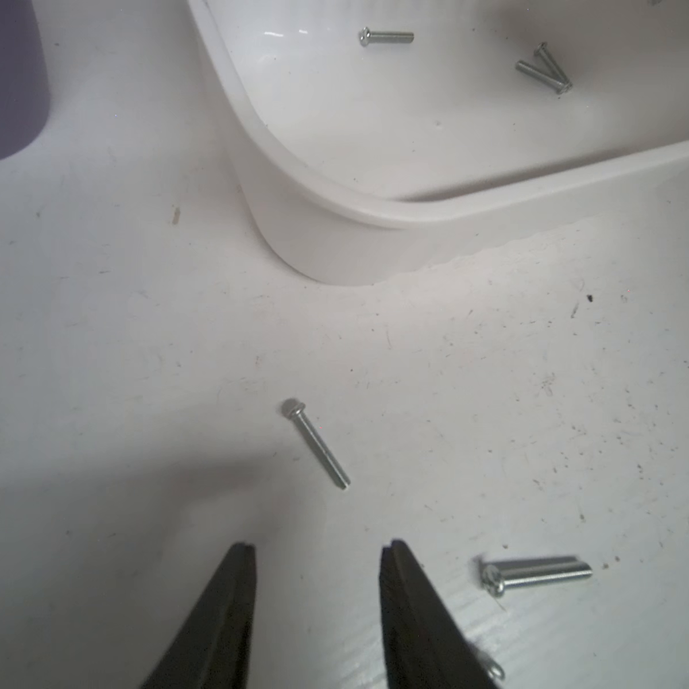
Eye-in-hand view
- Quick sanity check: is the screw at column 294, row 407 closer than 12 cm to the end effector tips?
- yes
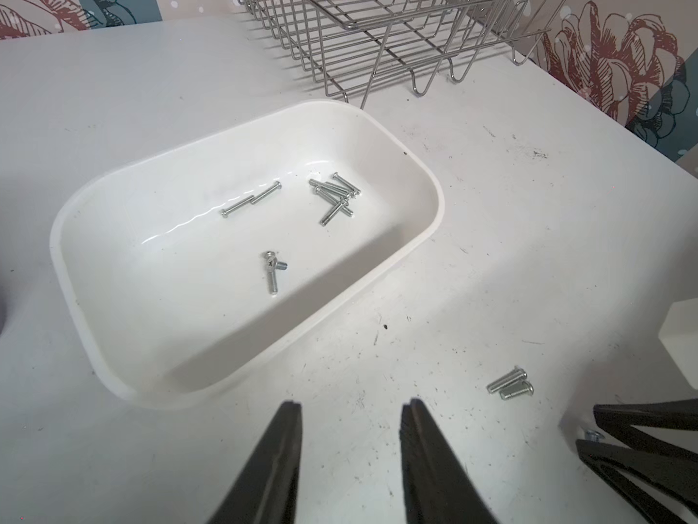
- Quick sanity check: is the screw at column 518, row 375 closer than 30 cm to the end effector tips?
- yes
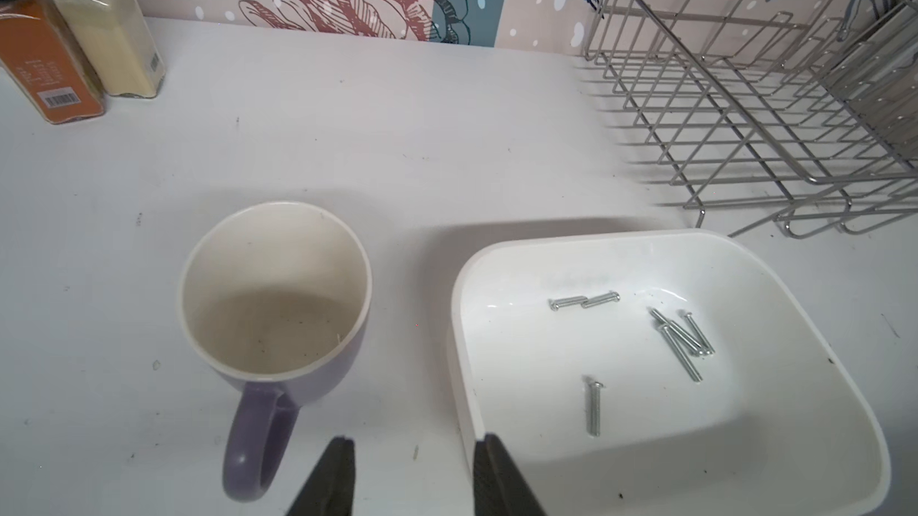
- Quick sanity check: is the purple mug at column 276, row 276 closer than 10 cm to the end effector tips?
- no
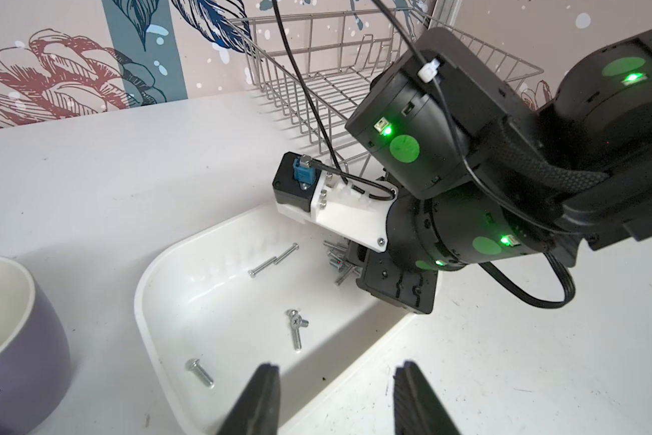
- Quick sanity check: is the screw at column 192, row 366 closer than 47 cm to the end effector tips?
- yes
